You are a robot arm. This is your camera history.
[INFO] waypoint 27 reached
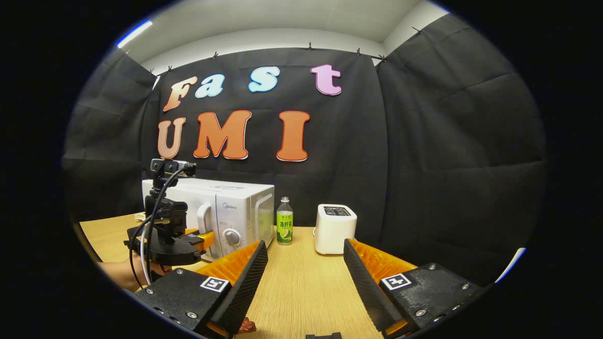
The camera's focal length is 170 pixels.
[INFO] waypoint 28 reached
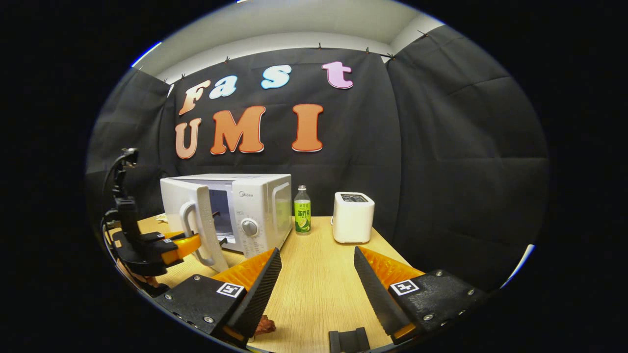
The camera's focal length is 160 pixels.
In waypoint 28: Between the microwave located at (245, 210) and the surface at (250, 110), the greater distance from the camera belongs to the surface at (250, 110).
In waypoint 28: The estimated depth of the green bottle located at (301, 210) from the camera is 0.56m.
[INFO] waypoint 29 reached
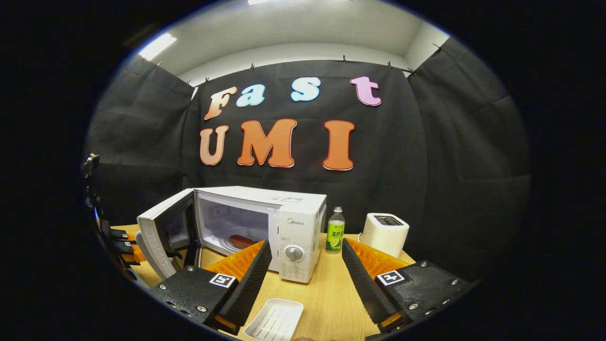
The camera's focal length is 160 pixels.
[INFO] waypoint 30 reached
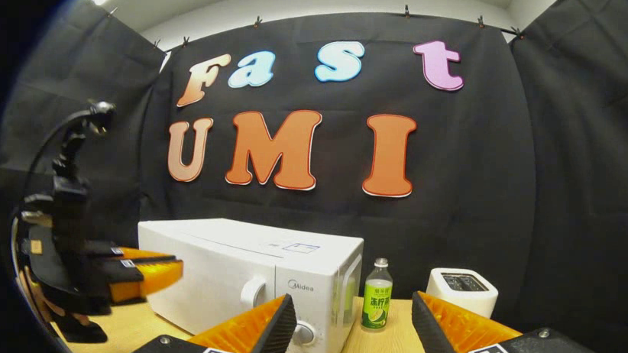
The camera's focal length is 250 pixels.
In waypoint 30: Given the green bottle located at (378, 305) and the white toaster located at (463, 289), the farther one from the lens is the green bottle.
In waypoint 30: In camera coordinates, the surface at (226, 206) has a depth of 0.85m.
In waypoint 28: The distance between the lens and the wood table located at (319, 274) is 0.32m.
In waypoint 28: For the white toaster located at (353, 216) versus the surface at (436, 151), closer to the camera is the white toaster located at (353, 216).
